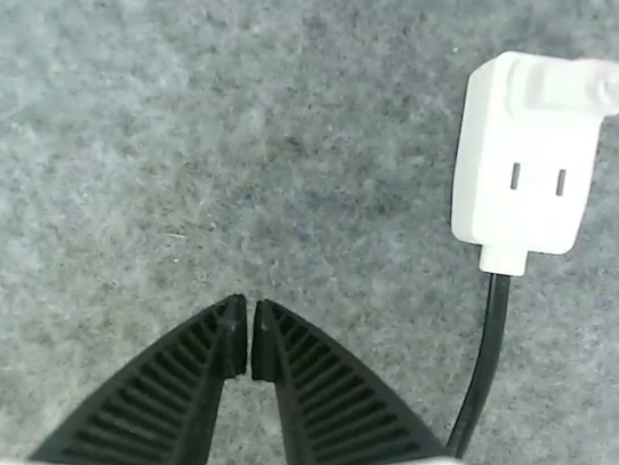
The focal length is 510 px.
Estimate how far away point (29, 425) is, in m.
0.148
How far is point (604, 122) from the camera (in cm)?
15.2
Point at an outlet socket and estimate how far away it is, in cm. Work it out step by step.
Pixel: (525, 175)
Opposite edges: (534, 251), (558, 58)
Apparent size = √((558 − 534)² + (251 − 58)²) = 194 px
Physical size ≈ 4.8 cm
Depth = focal length × physical size / apparent size = 510 × 4.8 / 194 = 12.6 cm
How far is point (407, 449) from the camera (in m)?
0.082
